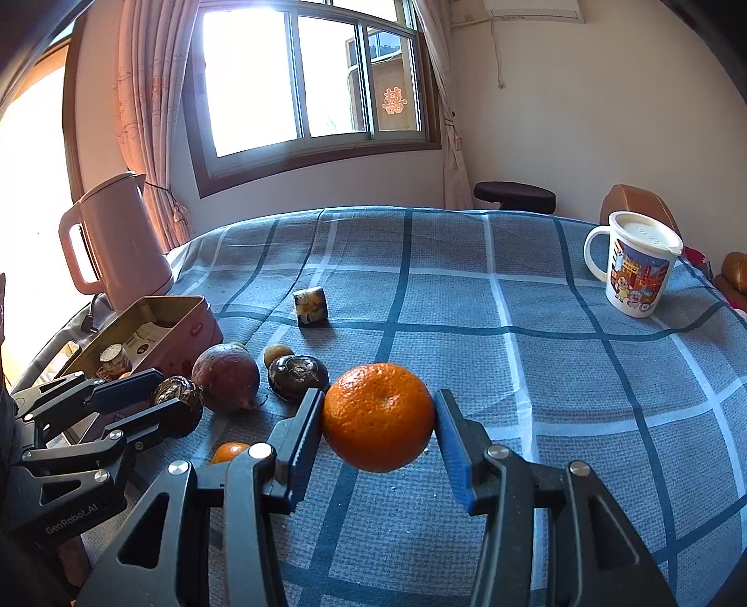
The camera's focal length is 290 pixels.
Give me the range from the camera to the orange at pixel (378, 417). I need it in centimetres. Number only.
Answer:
9.8
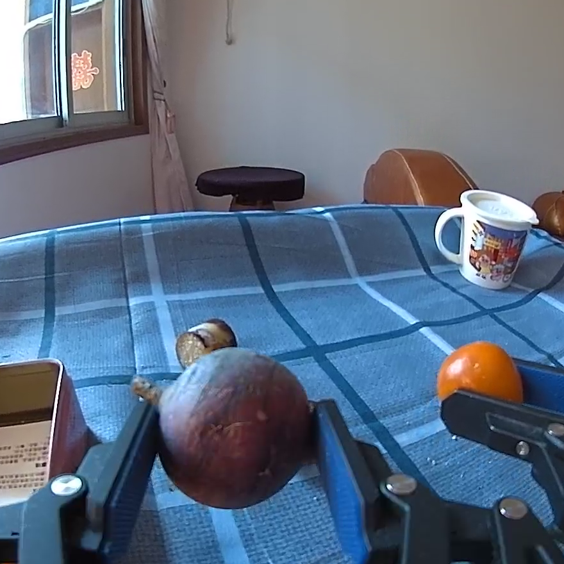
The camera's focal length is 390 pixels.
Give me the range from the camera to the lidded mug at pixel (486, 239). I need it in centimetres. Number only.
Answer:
36.8
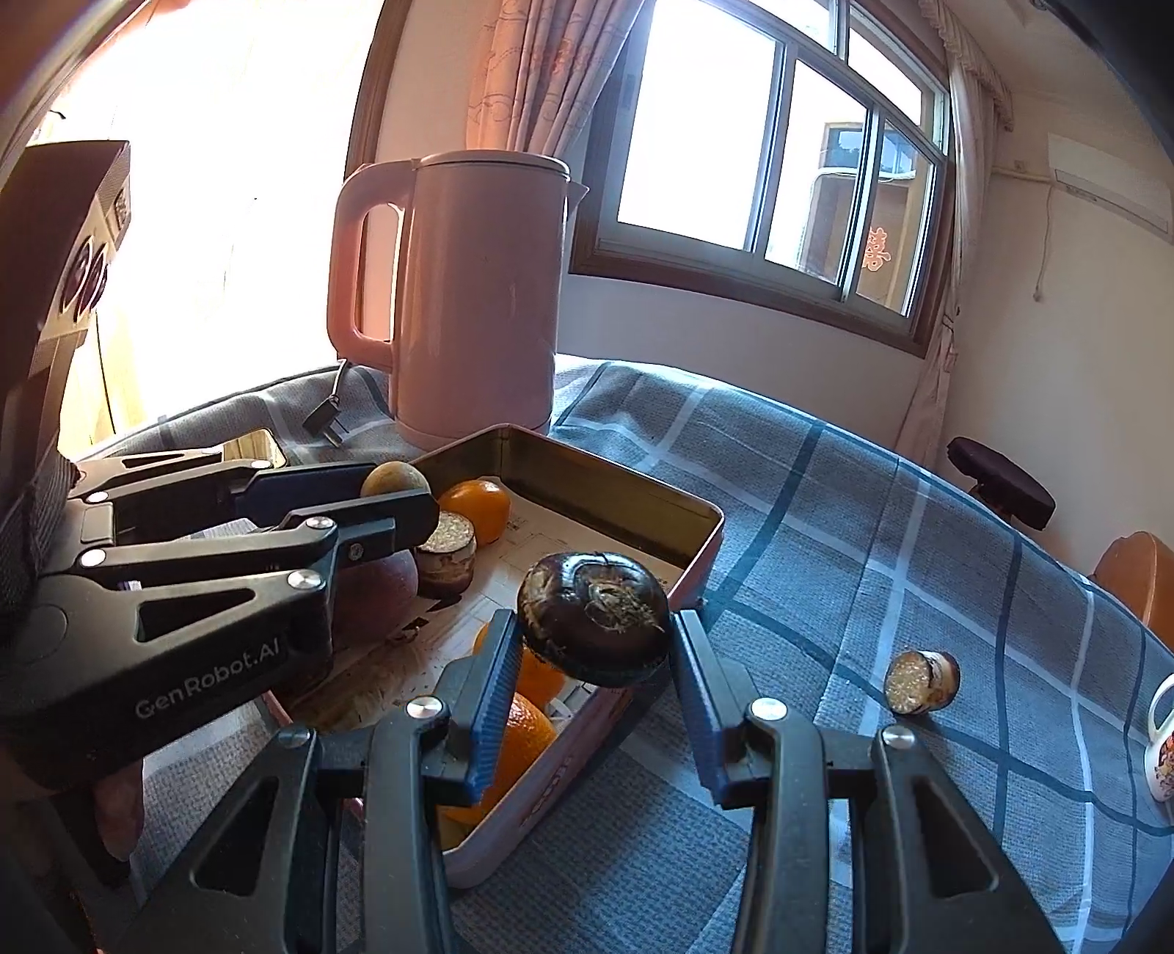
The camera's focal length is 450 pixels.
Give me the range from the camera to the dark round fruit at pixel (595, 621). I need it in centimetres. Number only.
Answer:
10.7
